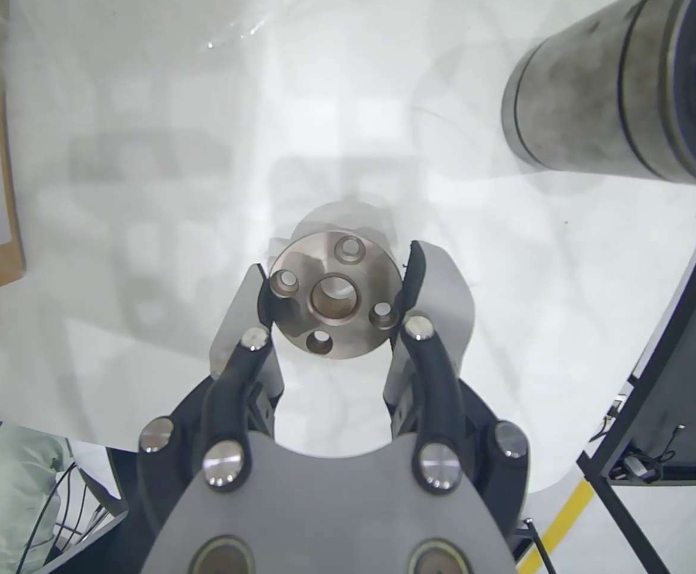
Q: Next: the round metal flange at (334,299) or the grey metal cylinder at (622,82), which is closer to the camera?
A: The grey metal cylinder
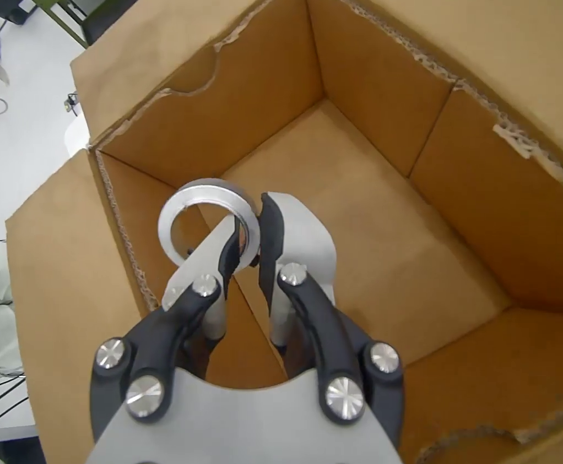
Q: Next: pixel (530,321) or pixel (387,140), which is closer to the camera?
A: Pixel (530,321)
